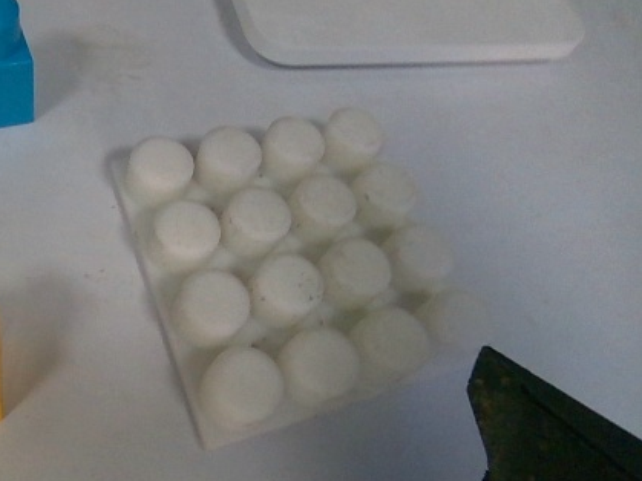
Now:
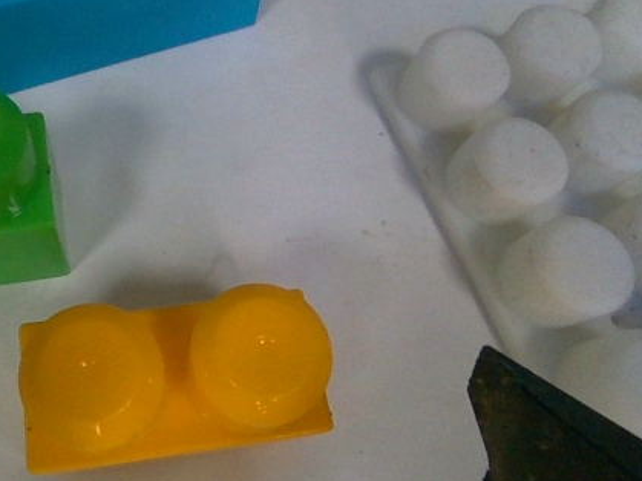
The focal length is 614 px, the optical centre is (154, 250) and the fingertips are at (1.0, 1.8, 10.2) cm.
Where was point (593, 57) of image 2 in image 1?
[252, 163]
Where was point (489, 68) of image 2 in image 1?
[177, 165]
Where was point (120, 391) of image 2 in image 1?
out of view
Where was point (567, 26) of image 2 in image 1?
[238, 141]
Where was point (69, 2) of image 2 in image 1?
out of view
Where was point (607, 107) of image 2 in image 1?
[252, 197]
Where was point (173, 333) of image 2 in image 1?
out of view
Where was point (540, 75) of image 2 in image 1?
[215, 173]
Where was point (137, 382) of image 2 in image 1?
out of view
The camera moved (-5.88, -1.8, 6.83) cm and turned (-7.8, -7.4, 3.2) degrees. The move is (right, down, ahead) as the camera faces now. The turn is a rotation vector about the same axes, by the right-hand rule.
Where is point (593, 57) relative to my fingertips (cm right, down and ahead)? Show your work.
Same point in image 1: (252, 163)
Lens distortion: small
Corrected for the turn = (252, 163) rotated by (7.8, 7.4, -3.2) degrees = (332, 63)
Parallax in x = 332 - 593 = -261 px
Pixels from centre = 332 - 154 = 178 px
Depth = (focal length * move right - pixels from centre * move ahead) / parallax = (614 * (-5.88) - 178 * 6.83) / (-261) = (-3610.32 - 1215.74) / (-261) = -4826.06 / (-261) = 18.5 cm
Right of the camera ≈ 13.4 cm
Down from the camera ≈ -5.9 cm
From the fingertips = (right, down, depth) - fingertips = (13.4, -5.9, 18.5) - (1.0, 1.8, 10.2) = (12.4, -7.7, 8.3) cm
Between the fingers? no
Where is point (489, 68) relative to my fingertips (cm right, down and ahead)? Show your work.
Same point in image 1: (177, 165)
Lens distortion: small
Corrected for the turn = (177, 165) rotated by (7.8, 7.4, -3.2) degrees = (252, 72)
Parallax in x = 252 - 489 = -237 px
Pixels from centre = 252 - 154 = 98 px
Depth = (focal length * move right - pixels from centre * move ahead) / parallax = (614 * (-5.88) - 98 * 6.83) / (-237) = (-3610.32 - 669.34) / (-237) = -4279.66 / (-237) = 18.1 cm
Right of the camera = (x - centre x) * depth / focal length = (489 - 154) * 18.1 / 614 = 9.9 cm
Down from the camera = (y - centre y) * depth / focal length = (68 - 250) * 18.1 / 614 = -5.4 cm
From the fingertips = (right, down, depth) - fingertips = (9.9, -5.4, 18.1) - (1.0, 1.8, 10.2) = (8.9, -7.2, 7.9) cm
Between the fingers? no
